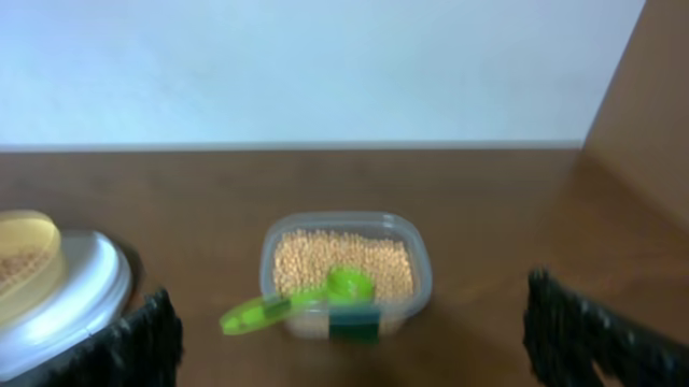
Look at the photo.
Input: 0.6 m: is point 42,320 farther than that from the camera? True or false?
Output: False
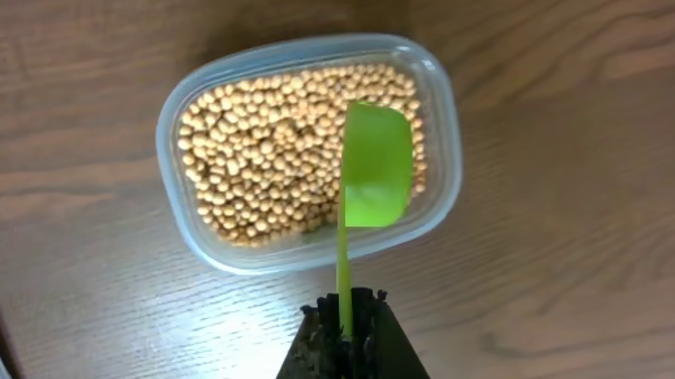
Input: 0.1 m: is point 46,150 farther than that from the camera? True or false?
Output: True
